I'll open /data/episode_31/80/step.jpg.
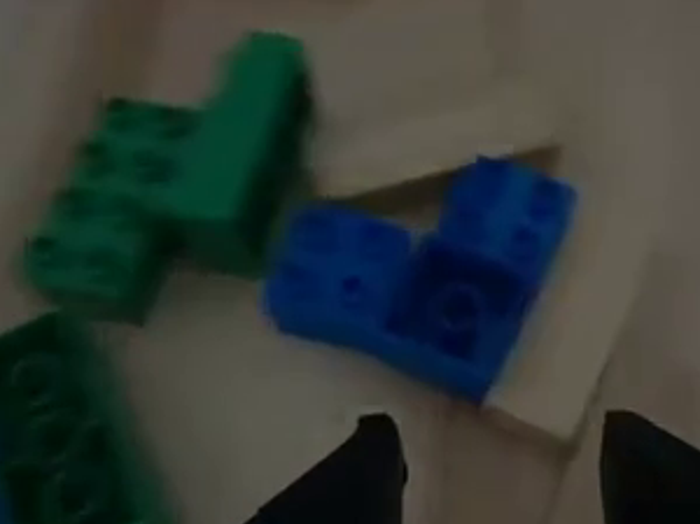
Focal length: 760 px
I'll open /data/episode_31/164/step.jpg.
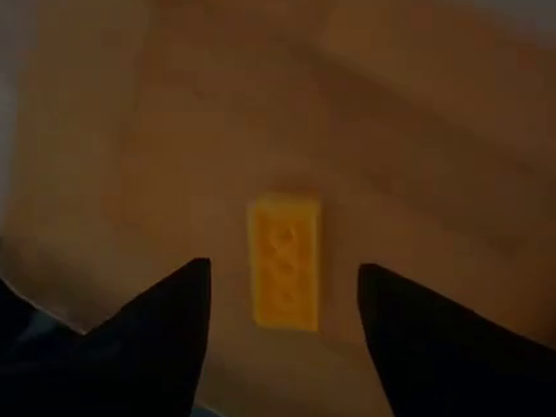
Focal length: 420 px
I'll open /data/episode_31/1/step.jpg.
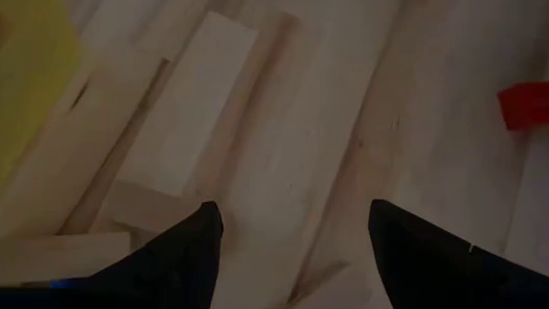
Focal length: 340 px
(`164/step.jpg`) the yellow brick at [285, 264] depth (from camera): 20.6 cm.
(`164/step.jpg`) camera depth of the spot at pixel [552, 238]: 19.7 cm.
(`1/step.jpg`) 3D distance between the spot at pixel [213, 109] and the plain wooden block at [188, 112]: 1.7 cm.
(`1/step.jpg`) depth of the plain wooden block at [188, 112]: 23.6 cm.
